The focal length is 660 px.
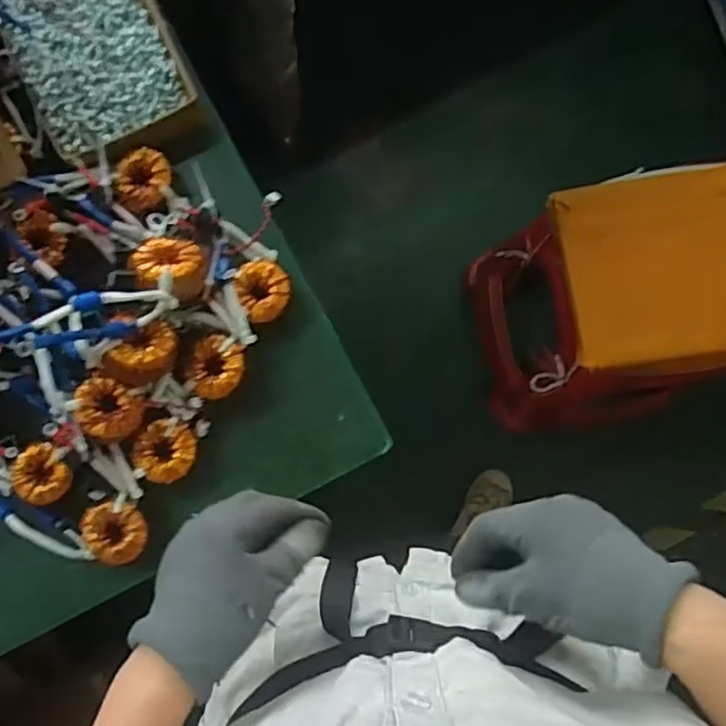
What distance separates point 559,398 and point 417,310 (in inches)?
15.83

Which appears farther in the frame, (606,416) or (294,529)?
(606,416)

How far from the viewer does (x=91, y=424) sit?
53.4cm

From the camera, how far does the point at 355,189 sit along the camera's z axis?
1430mm

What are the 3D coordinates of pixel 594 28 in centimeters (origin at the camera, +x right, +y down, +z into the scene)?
(47.4, -69.1, 144.8)

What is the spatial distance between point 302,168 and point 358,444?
3.129ft

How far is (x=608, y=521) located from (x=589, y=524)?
0.016 m

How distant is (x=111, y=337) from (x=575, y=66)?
4.280ft

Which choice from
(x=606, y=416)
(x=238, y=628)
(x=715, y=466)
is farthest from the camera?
(x=715, y=466)

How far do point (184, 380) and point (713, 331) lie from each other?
0.703 metres

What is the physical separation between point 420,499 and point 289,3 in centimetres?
93.9

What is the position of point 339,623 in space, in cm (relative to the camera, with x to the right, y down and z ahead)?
(-1.7, 17.6, 43.6)

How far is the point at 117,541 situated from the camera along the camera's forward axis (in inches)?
22.12

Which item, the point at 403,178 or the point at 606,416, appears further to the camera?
the point at 403,178

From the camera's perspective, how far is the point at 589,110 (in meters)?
1.502

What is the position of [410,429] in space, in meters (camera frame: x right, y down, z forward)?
(0.097, 0.144, 1.410)

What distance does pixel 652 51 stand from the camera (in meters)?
1.428

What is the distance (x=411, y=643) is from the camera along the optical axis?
1.352 ft

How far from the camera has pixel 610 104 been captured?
148.9cm

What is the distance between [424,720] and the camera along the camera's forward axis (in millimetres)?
284

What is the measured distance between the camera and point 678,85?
4.684 feet

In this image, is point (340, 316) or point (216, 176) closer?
point (216, 176)

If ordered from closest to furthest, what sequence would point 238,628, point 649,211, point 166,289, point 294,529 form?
point 238,628
point 294,529
point 166,289
point 649,211
